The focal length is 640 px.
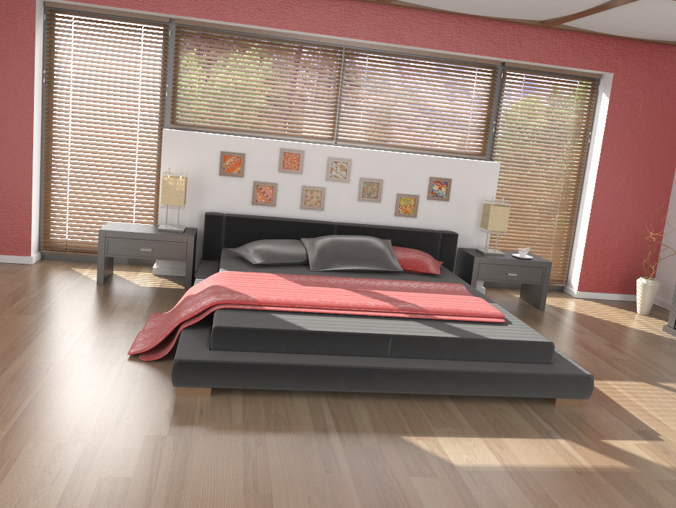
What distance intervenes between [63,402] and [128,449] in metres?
0.53

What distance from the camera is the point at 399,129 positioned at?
18.8ft

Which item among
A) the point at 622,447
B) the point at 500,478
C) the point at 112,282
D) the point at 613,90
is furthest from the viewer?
the point at 613,90

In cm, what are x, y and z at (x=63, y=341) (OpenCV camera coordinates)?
(-155, 49, 364)

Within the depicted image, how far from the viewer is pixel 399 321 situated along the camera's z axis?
359cm

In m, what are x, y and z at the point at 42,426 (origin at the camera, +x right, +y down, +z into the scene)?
(-1.22, 0.71, 2.67)

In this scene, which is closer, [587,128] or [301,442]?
[301,442]

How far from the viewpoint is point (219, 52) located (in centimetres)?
542

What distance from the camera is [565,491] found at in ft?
8.42

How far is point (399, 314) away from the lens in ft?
12.0

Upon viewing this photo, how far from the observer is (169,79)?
17.6 feet

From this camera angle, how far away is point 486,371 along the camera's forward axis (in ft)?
10.8

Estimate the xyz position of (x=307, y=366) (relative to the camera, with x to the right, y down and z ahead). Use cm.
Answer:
(-15, 55, 314)

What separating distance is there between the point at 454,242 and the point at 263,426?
311 cm

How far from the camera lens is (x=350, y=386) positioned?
3.19 m

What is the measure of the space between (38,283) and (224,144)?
5.80 feet

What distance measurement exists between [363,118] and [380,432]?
134 inches

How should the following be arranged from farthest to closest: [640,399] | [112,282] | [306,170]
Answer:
[306,170] > [112,282] > [640,399]

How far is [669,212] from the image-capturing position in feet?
19.9

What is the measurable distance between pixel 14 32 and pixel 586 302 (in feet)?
17.7

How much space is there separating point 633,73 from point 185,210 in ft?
13.7

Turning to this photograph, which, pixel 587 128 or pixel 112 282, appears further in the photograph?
pixel 587 128
